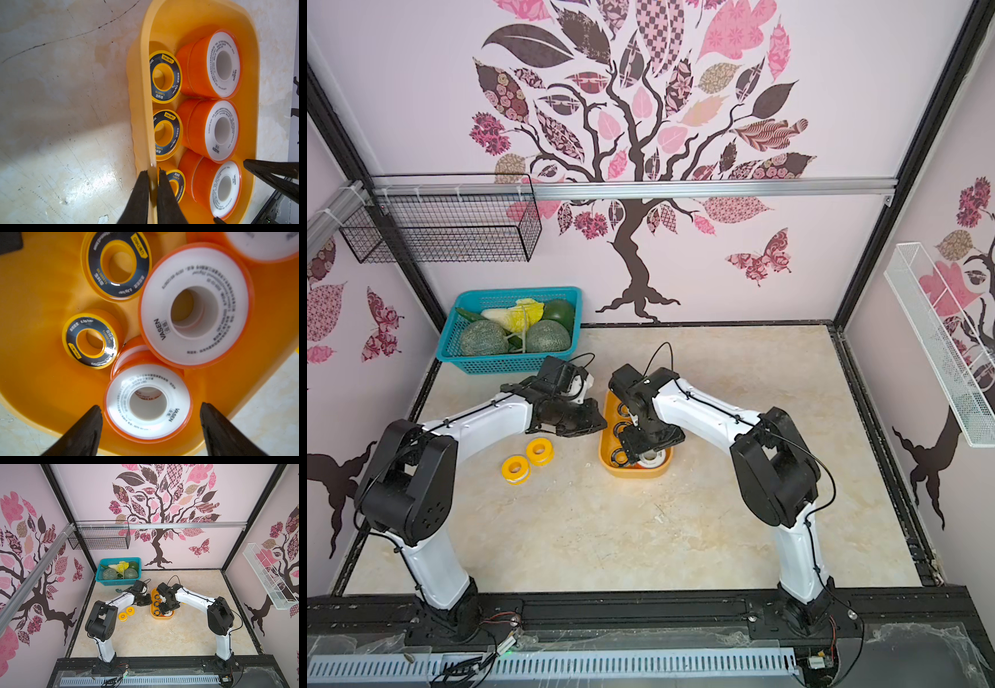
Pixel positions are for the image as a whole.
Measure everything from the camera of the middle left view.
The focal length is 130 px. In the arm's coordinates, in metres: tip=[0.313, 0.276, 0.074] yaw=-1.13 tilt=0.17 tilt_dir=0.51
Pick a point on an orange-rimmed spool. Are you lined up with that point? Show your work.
Orange-rimmed spool: at (179, 398)
Going straight down, the gripper lands at: (153, 396)
Gap right in the image ≈ 0.021 m
Gap up in the image ≈ 0.005 m
Image right, in the arm's axes = (cos(yaw), sin(yaw)) = (cos(-1.13), sin(-1.13)) = (0.427, -0.904)
Image up, in the arm's axes = (-sin(yaw), cos(yaw)) = (0.904, 0.427)
Move = gap right · image right + gap up · image up = 0.021 · (0.427, -0.904) + 0.005 · (0.904, 0.427) = (0.013, -0.017) m
Goal = tip + move = (0.313, 0.276) + (0.013, -0.017) = (0.326, 0.259) m
Length of the move = √(0.013² + (-0.017)²) = 0.021 m
Lined up (within 0.02 m)? 0.021 ≥ 0.02, so no
